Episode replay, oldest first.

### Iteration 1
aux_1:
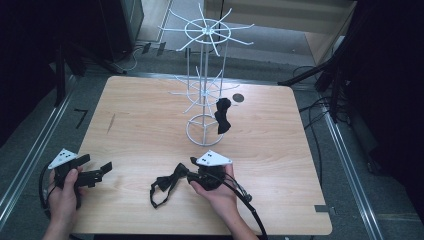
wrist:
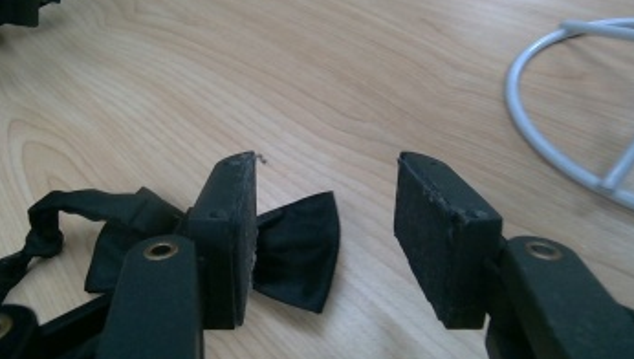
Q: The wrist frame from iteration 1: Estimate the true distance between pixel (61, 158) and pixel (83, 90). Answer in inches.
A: My estimate is 2.4in.
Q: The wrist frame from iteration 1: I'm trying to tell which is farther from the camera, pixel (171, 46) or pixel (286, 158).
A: Farther: pixel (171, 46)

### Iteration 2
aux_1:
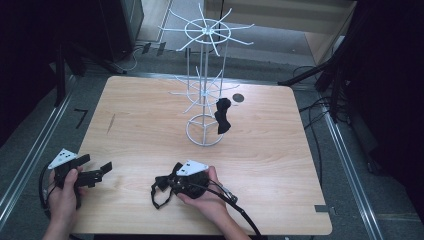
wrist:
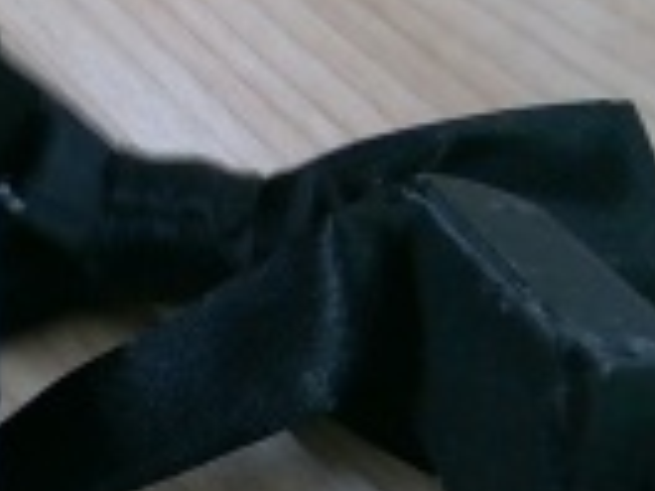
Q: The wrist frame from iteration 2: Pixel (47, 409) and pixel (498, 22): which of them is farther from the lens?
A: Pixel (498, 22), I'd say.
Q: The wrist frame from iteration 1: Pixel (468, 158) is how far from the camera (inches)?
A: Around 7.0in.
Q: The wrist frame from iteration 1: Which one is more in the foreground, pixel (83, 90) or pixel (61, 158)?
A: Pixel (61, 158) is closest.
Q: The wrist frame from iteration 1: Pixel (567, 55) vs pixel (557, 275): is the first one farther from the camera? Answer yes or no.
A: yes
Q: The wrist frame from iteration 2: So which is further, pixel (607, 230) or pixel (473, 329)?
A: Pixel (607, 230) sits farther back.
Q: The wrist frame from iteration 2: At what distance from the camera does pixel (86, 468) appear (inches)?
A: Approximately 3.2in.
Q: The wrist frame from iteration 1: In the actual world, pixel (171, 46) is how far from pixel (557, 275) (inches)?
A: It's about 10.4in.
